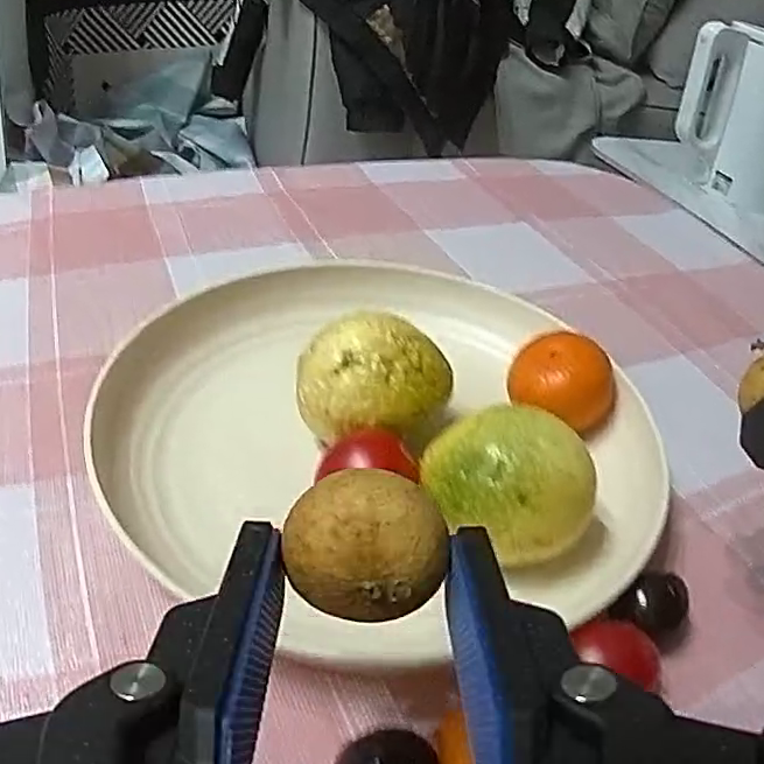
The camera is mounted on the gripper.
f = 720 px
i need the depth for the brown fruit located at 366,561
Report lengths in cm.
10.9 cm
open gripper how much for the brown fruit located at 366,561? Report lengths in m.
0.026 m
